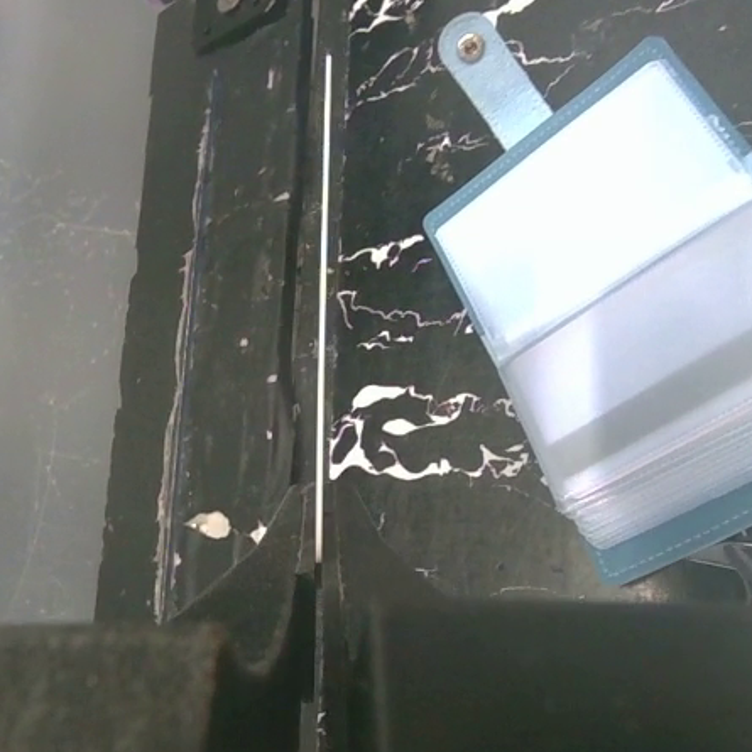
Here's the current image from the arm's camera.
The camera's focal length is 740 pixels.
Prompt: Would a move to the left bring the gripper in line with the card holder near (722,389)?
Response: No.

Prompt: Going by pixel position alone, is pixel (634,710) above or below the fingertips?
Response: Below.

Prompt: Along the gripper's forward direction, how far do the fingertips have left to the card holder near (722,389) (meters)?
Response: Around 0.052 meters.

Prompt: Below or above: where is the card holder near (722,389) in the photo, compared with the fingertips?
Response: Above.

